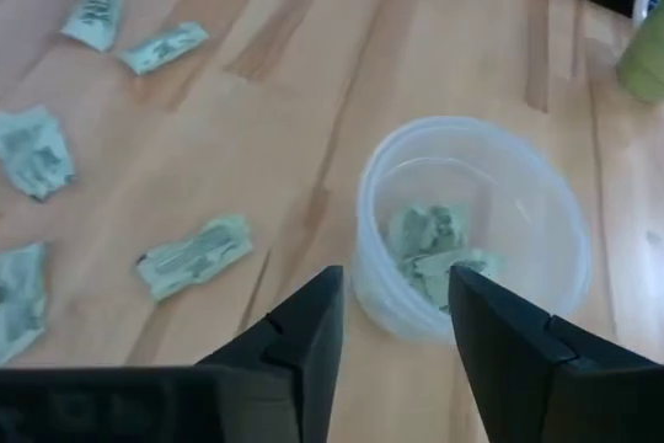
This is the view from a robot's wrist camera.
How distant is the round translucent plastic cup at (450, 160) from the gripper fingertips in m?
0.113 meters

